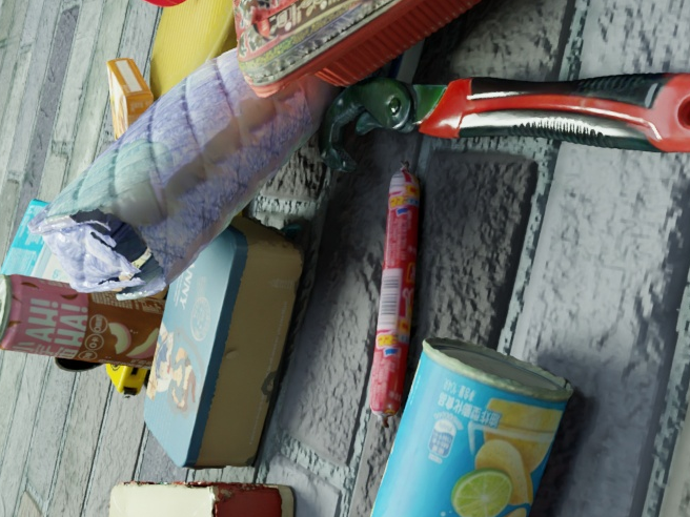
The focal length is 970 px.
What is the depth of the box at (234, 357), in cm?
66.5
